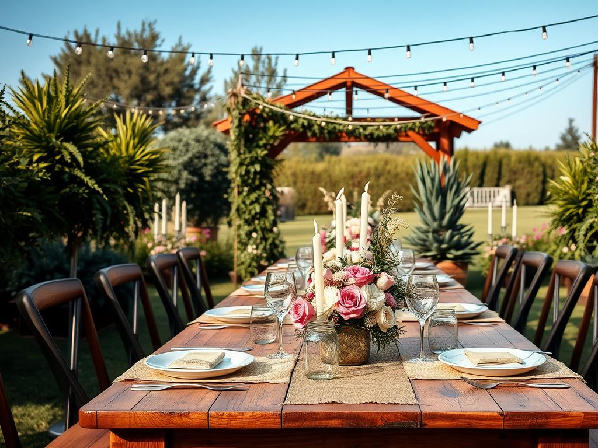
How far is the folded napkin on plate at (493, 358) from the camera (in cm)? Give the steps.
Edges: (466, 357), (522, 359)
Actual size: about 15.1 cm
Size in pixels = sqrt((522 - 466)^2 + (359 - 357)^2) = 56 px
Focal length: about 650 px
Depth = focal length * actual size / size in pixels = 650 * 15.1 / 56 = 175.3 cm
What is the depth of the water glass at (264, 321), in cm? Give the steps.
Edges: (264, 304), (264, 344)
Actual size: about 13.1 cm
Size in pixels = 344 - 304 = 40 px
Depth = focal length * actual size / size in pixels = 650 * 13.1 / 40 = 212.9 cm
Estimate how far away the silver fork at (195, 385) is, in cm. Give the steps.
Edges: (129, 387), (244, 386)
Actual size: about 27.7 cm
Size in pixels = sqrt((244 - 129)^2 + (387 - 386)^2) = 115 px
Depth = focal length * actual size / size in pixels = 650 * 27.7 / 115 = 156.6 cm
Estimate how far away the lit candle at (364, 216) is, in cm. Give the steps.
Edges: (367, 182), (363, 251)
Actual size: about 20.6 cm
Size in pixels = sqrt((367 - 363)^2 + (251 - 182)^2) = 69 px
Depth = focal length * actual size / size in pixels = 650 * 20.6 / 69 = 194.1 cm
